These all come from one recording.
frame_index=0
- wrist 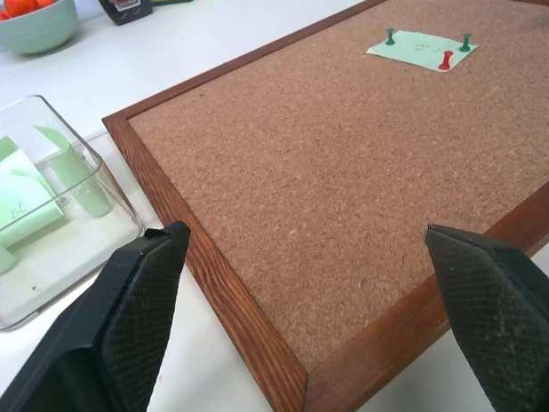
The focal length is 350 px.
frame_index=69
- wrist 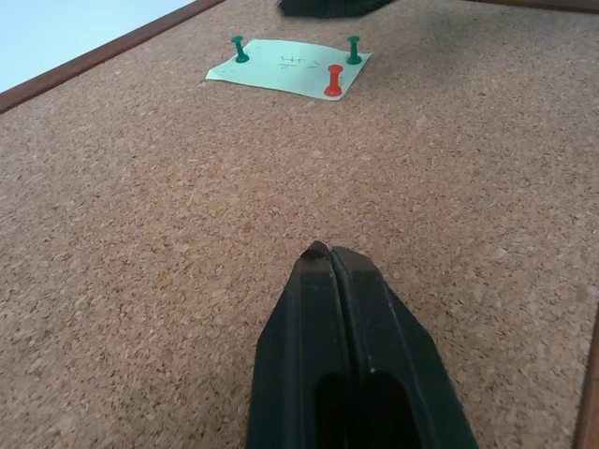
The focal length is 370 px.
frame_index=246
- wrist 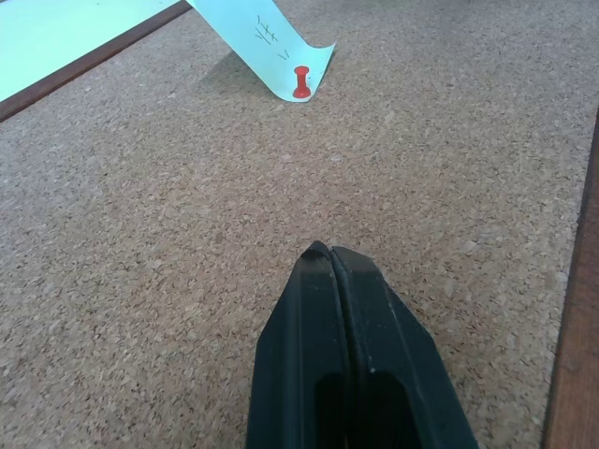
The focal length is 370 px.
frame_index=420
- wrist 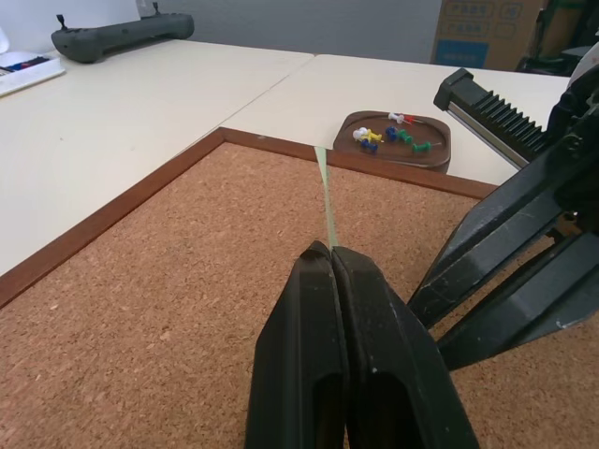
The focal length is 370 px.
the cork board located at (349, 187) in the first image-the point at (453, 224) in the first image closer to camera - The point at (453, 224) in the first image.
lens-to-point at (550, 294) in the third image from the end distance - 97 mm.
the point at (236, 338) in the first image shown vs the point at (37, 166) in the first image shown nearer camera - The point at (236, 338) in the first image shown.
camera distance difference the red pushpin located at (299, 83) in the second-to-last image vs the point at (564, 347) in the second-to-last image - 83 mm.
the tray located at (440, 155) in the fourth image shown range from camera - 273 mm.
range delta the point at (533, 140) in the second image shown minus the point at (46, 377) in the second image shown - 45 mm.
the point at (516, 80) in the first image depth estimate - 236 mm.
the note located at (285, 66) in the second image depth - 193 mm.
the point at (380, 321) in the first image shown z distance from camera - 142 mm.
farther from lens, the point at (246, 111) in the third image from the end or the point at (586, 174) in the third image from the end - The point at (246, 111) in the third image from the end.
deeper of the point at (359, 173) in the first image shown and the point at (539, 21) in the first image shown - The point at (539, 21) in the first image shown.
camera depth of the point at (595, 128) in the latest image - 97 mm.
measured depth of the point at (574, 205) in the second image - 116 mm.
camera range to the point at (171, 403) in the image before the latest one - 88 mm.
